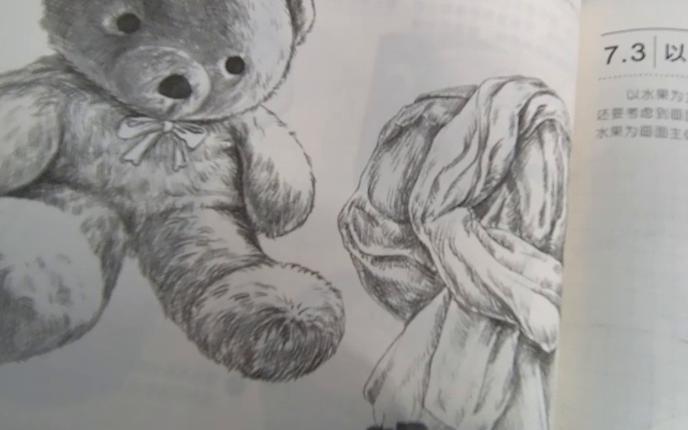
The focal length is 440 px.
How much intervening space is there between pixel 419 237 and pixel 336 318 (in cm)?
2.8

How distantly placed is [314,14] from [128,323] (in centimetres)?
8.9

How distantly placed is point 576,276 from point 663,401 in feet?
0.117

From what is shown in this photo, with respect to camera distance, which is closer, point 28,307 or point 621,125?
point 28,307

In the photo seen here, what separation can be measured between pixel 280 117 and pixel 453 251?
0.056 metres

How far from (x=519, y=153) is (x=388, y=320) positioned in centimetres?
5.5

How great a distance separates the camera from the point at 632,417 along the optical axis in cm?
10.5

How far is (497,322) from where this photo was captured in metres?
0.106

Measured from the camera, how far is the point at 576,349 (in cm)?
11.1

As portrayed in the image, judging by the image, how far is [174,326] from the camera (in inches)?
4.13

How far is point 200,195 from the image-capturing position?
0.111 metres

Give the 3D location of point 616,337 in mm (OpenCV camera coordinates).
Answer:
(73, 31, 110)

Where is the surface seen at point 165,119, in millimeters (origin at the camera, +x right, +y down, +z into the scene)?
(-44, -22, 114)

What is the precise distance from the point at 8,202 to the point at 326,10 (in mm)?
89

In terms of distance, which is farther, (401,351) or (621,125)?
(621,125)

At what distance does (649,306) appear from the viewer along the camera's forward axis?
11.1 centimetres

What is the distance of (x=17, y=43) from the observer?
112mm

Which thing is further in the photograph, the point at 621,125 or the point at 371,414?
the point at 621,125

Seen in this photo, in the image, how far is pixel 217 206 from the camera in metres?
0.111

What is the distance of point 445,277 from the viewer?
10.9cm

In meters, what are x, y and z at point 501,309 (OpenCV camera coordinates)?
(0.040, 0.022, 0.107)
